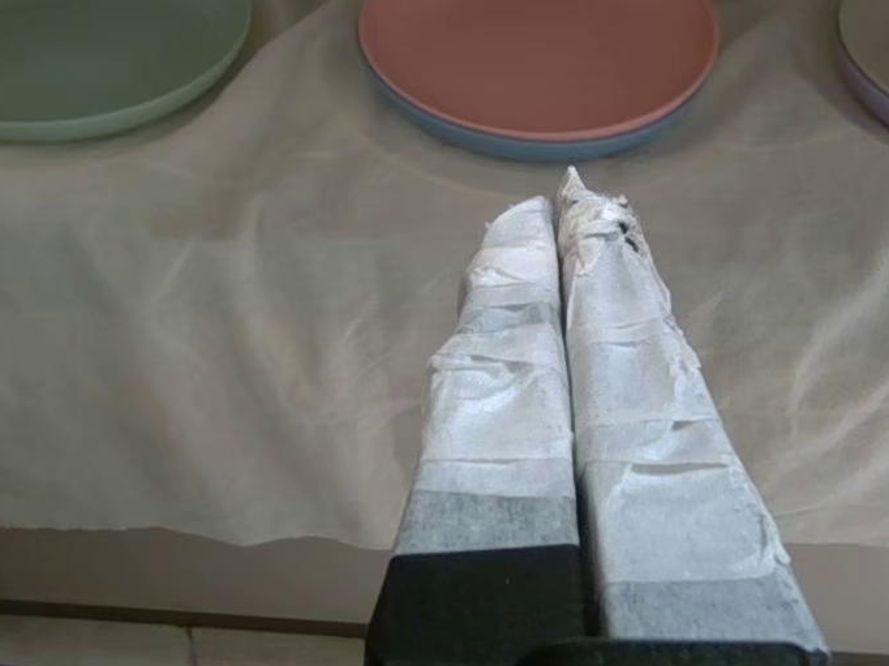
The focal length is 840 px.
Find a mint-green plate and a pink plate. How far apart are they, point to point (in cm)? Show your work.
Mint-green plate: at (51, 34), depth ≈ 47.8 cm
Pink plate: at (539, 28), depth ≈ 49.9 cm
Offset across the image ≈ 28.1 cm
Depth offset = 49.9 - 47.8 = 2.1 cm
Distance = √(offset across the image² + depth offset²) = √(28.1² + 2.1²) = 28.2 cm
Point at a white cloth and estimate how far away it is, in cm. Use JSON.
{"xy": [138, 314], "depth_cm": 40.8}
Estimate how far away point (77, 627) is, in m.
0.690
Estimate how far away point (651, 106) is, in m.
0.430
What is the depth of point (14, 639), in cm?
67.9
